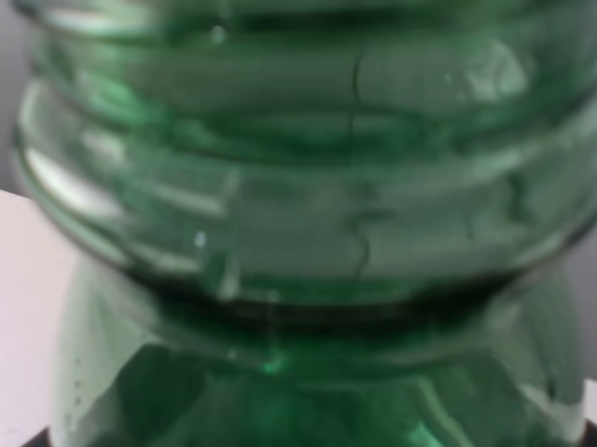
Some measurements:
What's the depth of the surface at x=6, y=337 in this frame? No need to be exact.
The camera is 26 cm from the surface at x=6, y=337.
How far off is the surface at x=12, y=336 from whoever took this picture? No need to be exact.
The camera is 26 cm from the surface at x=12, y=336.
